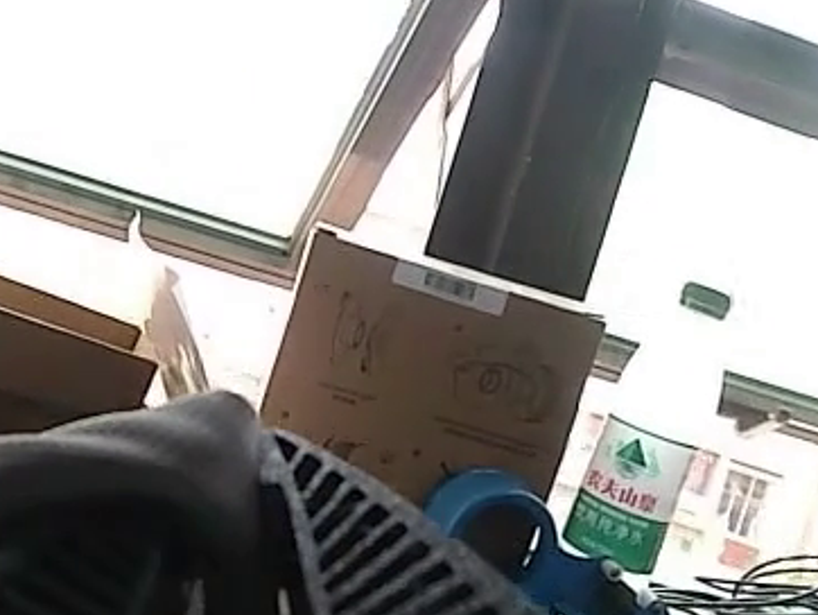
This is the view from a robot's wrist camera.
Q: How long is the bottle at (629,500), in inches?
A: Looks like 6.1 inches.
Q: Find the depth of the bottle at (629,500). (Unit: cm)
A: Estimated at 55.1 centimetres.
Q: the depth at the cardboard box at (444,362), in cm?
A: Its depth is about 56.9 centimetres.
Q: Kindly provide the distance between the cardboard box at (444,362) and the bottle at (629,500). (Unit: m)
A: It's about 0.121 metres.
